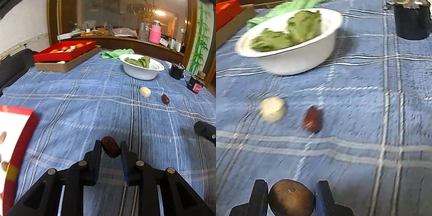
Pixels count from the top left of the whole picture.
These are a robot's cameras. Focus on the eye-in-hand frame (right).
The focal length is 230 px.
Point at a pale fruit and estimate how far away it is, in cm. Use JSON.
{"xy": [272, 109], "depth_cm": 24.3}
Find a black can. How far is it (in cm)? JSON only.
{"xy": [411, 19], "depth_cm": 25.9}
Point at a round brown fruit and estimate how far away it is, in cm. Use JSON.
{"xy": [292, 200], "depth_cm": 11.2}
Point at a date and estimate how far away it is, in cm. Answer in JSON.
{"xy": [312, 120], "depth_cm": 21.3}
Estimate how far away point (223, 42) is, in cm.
48.5
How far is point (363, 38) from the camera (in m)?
0.319
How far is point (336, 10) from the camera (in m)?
0.407
